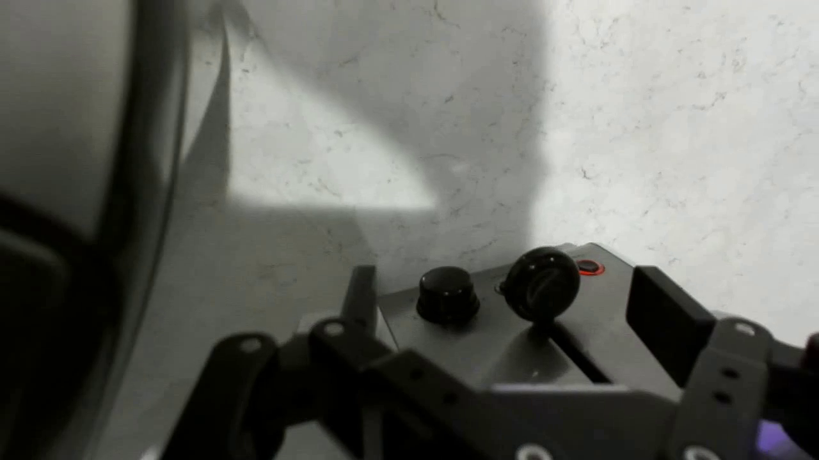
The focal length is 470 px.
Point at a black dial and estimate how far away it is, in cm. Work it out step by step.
Pixel: (448, 296)
Opposite edges: (418, 294), (477, 297)
Span in pixels = √((477 - 418)² + (297 - 294)²) = 59 px
Actual span ≈ 2.7 cm
Depth = focal length × actual span / span in pixels = 470 × 2.7 / 59 = 21.5 cm
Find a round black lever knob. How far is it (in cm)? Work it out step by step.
Pixel: (542, 285)
Opposite edges: (517, 314), (567, 254)
Span in pixels = √((567 - 517)² + (314 - 254)²) = 78 px
Actual span ≈ 3.2 cm
Depth = focal length × actual span / span in pixels = 470 × 3.2 / 78 = 19.3 cm
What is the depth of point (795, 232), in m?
0.36
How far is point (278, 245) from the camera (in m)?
0.24
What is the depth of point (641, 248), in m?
0.32
